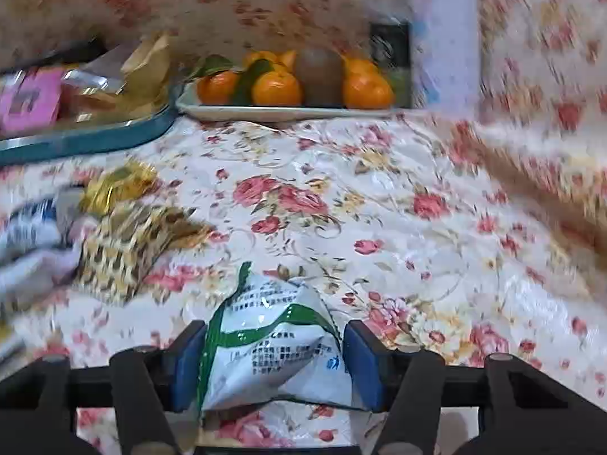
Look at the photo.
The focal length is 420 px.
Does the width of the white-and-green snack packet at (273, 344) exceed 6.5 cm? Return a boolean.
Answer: false
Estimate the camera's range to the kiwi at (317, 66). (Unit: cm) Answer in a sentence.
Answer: The kiwi at (317, 66) appears at a camera distance of 34.4 cm.
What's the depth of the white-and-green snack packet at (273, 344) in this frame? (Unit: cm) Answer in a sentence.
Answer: Looking through the camera, the white-and-green snack packet at (273, 344) is about 12.0 cm away.
